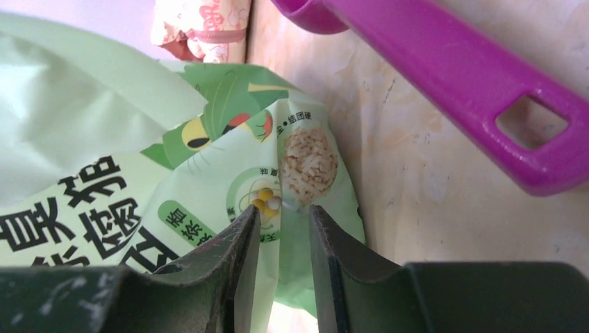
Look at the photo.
Prompt: Is the camera closer to the purple scoop near (452,76) than to the point at (327,75)?
Response: yes

Prompt: Determine whether the bag near (299,180) is located at a distance greater than 6.9 centimetres from the camera.
Response: yes

Prompt: The point at (545,151) is how far from the point at (424,140) in cm?
Response: 7

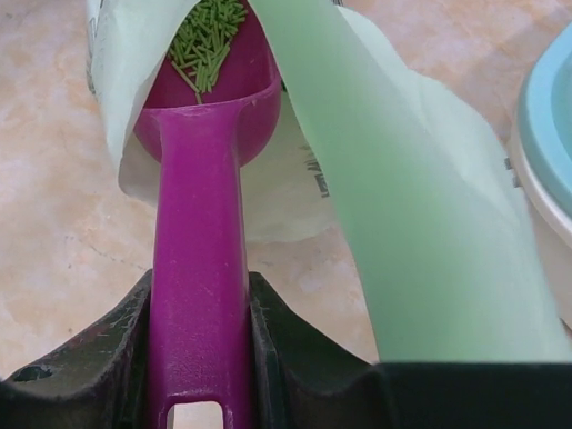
Prompt: Is the camera closer to the purple plastic scoop near (200,233) than to the point at (213,112)?
Response: yes

Prompt: Determine whether the point at (77,78) is located at a distance greater than 90 centimetres from the camera.
Response: no

Prompt: The purple plastic scoop near (200,233) is how far from the point at (213,112) in cm?
Response: 5

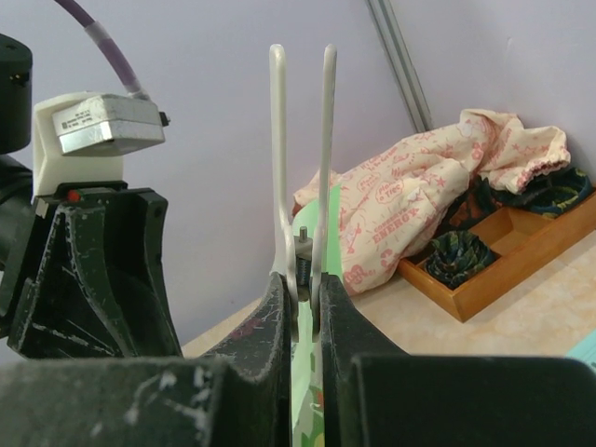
Prompt: Is the camera closer to the point at (187,53) than to the small wooden tray near (526,247)?
Response: no

Prompt: Determine whether the point at (417,174) is located at a distance greater than 20 centimetres from the camera.
Response: yes

Prompt: The point at (8,84) is how far from the small wooden tray near (526,247) in cm?
Response: 52

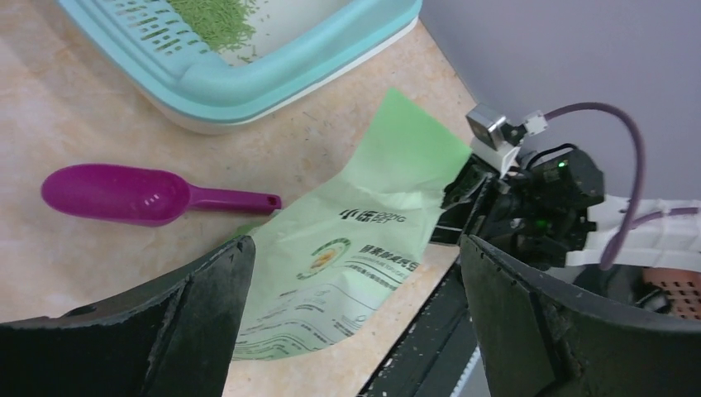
Prompt: Is the camera closer to the purple scoop near (116,194) than to the point at (363,216)?
Response: no

Prompt: Determine whether the bag near (355,248) is located at a distance greater than 60 centimetres from the camera.
Response: no

Prompt: The purple scoop near (116,194) is how far from the bag near (355,248) in cm?
Response: 25

